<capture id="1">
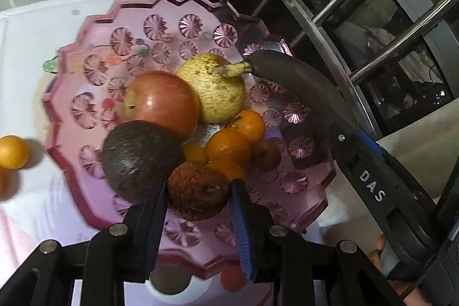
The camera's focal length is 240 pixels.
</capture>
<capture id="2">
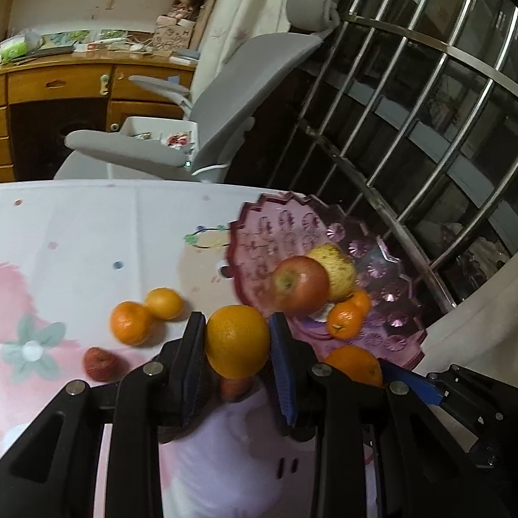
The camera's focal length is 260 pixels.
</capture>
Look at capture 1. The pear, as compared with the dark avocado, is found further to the right in the image.
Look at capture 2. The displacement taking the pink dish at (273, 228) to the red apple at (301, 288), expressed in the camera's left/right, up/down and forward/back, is 1.7 centimeters to the right, 6.6 centimeters down and 7.6 centimeters back.
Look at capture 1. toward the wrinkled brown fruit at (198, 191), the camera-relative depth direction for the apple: closer
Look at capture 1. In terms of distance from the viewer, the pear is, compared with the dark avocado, farther.
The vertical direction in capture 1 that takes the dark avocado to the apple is up.
